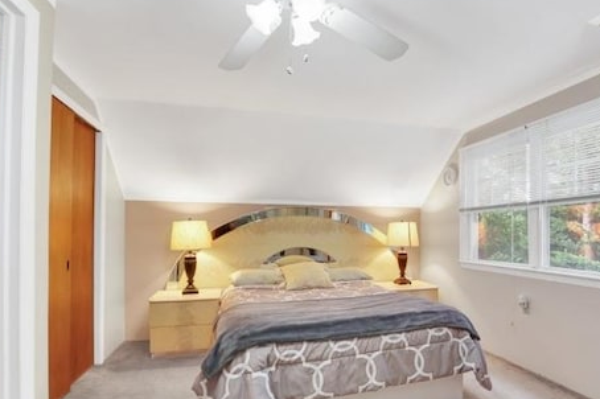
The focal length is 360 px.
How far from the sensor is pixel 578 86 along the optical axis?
268 cm

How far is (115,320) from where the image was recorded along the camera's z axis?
148 inches

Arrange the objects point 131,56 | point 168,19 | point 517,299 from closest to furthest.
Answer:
point 168,19
point 131,56
point 517,299

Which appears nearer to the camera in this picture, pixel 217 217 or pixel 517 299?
pixel 517 299

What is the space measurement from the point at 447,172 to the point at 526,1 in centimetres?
255

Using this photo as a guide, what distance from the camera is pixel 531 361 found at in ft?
9.34

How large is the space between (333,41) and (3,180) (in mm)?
1854

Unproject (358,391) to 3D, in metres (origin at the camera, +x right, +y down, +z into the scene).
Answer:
(0.37, 1.20, 2.09)

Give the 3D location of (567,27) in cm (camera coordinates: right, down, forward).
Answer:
(156, -100, 206)

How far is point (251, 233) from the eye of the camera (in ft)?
14.3

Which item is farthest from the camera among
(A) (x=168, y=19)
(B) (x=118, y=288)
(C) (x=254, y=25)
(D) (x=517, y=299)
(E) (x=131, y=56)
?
(B) (x=118, y=288)

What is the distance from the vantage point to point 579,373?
243cm

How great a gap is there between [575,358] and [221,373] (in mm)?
2603

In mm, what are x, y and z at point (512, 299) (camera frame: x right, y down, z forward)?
(1987, 936, 3122)

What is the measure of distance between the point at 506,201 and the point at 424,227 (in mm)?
1475

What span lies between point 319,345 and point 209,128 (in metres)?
2.48

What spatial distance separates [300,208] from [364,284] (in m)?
1.22

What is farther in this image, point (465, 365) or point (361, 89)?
point (361, 89)

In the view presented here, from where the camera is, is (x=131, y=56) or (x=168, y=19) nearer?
(x=168, y=19)

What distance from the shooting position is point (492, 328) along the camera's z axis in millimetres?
3334

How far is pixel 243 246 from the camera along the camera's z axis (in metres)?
4.32

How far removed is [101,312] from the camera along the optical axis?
3392 millimetres

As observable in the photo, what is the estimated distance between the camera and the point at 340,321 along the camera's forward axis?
2218 mm
